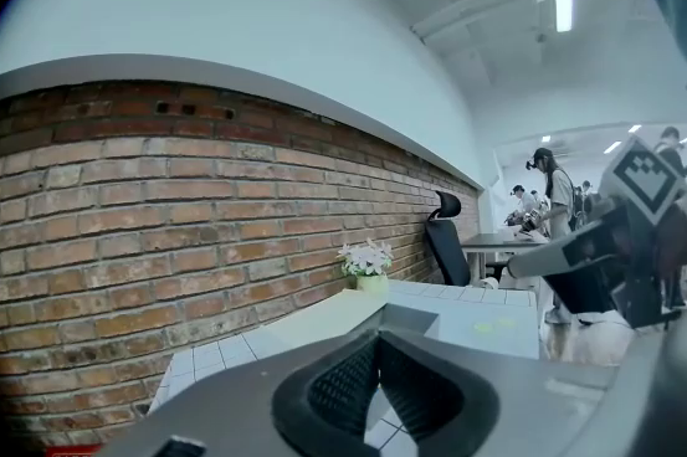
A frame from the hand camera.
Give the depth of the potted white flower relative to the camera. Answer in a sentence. The camera is 60.8 cm from the potted white flower.
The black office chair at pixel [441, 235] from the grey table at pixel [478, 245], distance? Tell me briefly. Approximately 68.7 cm.
